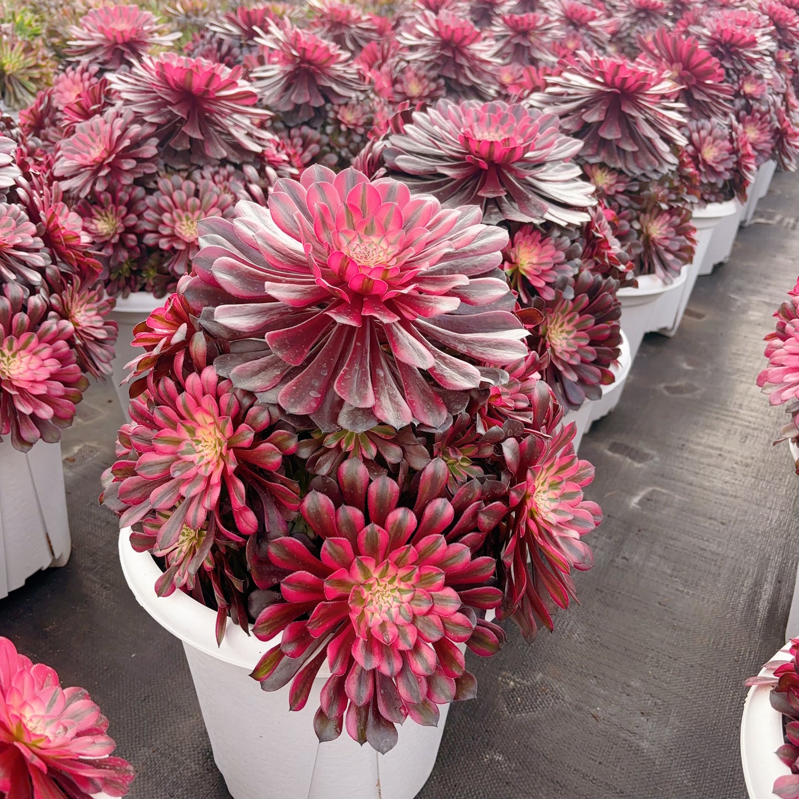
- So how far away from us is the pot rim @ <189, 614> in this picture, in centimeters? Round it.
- 66 centimeters
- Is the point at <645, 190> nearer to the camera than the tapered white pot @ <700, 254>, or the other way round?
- The point at <645, 190>
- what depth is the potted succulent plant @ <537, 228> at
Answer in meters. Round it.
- 0.88 meters
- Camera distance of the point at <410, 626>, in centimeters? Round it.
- 59 centimeters
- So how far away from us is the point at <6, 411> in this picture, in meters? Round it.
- 0.81 meters
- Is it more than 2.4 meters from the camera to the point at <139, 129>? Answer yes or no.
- No
